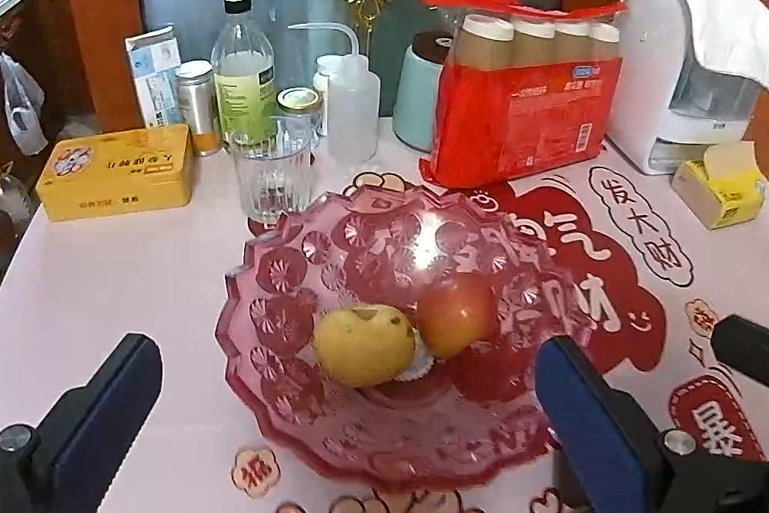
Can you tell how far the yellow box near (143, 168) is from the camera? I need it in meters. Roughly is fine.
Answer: 0.48 m
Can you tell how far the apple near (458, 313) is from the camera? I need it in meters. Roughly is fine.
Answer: 0.34 m
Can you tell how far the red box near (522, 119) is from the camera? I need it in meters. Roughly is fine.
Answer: 0.50 m
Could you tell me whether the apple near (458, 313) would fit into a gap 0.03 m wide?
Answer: No
